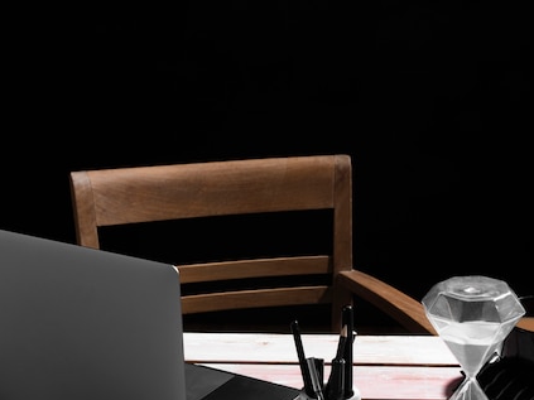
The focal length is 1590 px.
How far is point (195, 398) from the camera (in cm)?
180.5
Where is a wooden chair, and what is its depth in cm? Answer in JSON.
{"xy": [245, 203], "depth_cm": 230.1}
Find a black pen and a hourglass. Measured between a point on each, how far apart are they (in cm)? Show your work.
Black pen: pixel (303, 361), depth: about 161.8 cm
Hourglass: pixel (472, 347), depth: about 163.5 cm
Offset across the image: about 17.5 cm
Depth offset = 163.5 - 161.8 = 1.7 cm
Distance = sqrt(offset across the image^2 + depth offset^2) = sqrt(17.5^2 + 1.7^2) = 17.6 cm
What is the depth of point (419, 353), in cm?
194.0
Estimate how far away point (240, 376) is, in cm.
186.4
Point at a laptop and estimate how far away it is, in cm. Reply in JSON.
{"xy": [77, 348], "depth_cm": 164.0}
